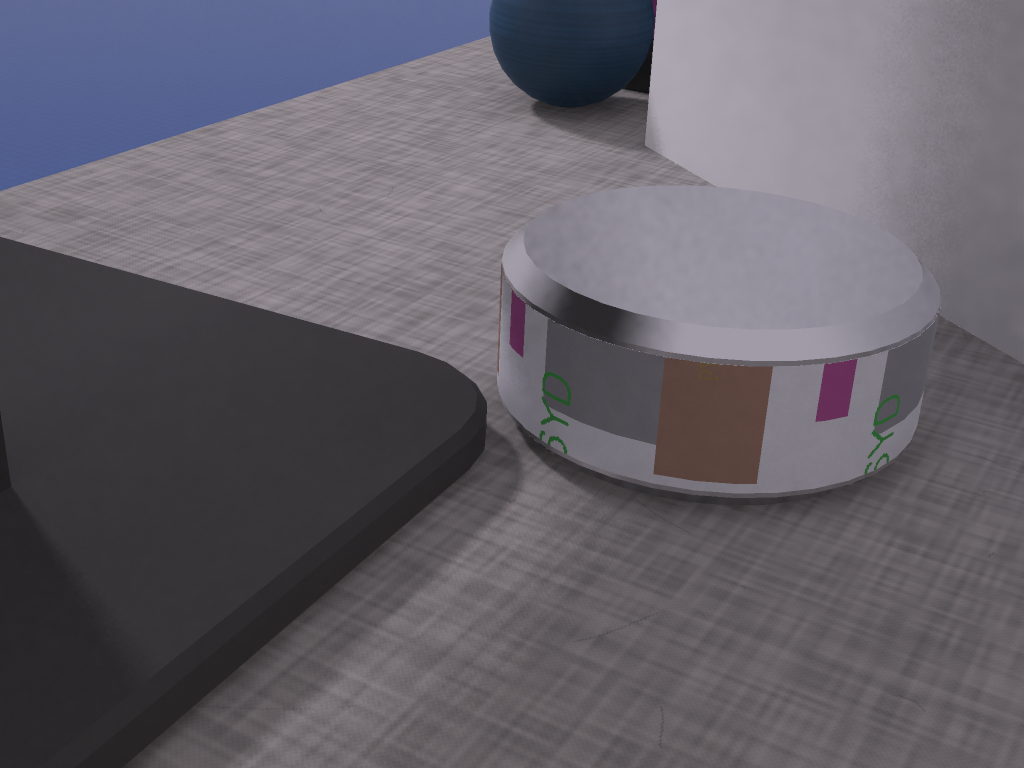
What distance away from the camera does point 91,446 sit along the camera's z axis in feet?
0.773

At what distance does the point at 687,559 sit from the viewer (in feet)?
0.753

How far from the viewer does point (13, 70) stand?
12.867 feet

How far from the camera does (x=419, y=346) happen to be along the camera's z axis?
0.301 metres

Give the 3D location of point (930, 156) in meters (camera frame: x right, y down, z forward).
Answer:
(0.100, -0.054, 0.323)

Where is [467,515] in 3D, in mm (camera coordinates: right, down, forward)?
(-8, 23, 239)

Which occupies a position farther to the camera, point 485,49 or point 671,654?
point 485,49

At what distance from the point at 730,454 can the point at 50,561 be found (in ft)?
0.372

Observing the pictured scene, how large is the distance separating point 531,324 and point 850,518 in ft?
0.221

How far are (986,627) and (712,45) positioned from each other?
0.232 m

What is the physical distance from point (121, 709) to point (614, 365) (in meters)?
0.102

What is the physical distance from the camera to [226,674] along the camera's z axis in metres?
0.194

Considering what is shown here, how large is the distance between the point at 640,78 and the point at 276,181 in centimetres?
16.8

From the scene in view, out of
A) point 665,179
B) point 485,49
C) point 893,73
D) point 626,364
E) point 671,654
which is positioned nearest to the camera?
point 671,654

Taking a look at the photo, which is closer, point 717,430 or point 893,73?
point 717,430

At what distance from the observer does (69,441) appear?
237 mm

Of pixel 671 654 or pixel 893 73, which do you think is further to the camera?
pixel 893 73

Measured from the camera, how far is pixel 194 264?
33.9 cm

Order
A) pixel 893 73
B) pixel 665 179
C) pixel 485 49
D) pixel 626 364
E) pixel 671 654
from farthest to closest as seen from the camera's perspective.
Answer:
pixel 485 49, pixel 665 179, pixel 893 73, pixel 626 364, pixel 671 654

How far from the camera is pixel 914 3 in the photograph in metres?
0.320

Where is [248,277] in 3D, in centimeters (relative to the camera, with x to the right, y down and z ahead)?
(-6.5, -2.6, 33.3)

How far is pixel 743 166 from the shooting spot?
0.396 meters

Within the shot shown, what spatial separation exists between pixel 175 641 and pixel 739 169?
25.8 centimetres
